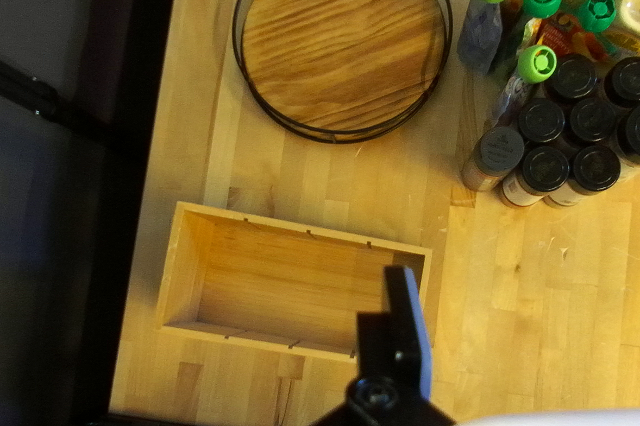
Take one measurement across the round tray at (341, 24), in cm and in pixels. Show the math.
Physical size ~ 24.7 cm
Edges: (232, 43), (450, 43)
Size in the image = 450 - 232 = 218 px
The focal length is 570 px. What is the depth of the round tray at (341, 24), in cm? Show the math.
Depth = focal length * physical size / size in the image = 570 * 24.7 / 218 = 64.6 cm
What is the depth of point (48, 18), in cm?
72.1
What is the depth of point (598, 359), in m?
0.615
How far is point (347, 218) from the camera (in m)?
0.648
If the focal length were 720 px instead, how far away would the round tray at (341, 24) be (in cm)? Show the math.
Depth = focal length * physical size / size in the image = 720 * 24.7 / 218 = 81.6 cm
